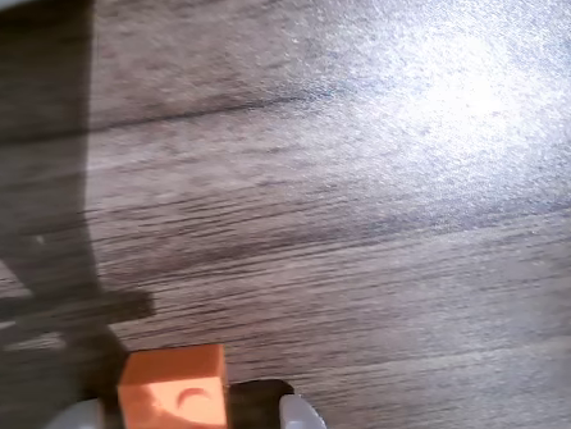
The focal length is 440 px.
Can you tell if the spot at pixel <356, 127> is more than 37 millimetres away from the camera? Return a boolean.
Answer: True
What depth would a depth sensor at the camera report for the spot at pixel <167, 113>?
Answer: 78 millimetres
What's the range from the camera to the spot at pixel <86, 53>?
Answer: 74 millimetres
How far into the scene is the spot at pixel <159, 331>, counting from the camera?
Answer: 85 millimetres
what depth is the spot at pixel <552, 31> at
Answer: 84 millimetres
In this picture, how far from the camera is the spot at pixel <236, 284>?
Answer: 85 millimetres
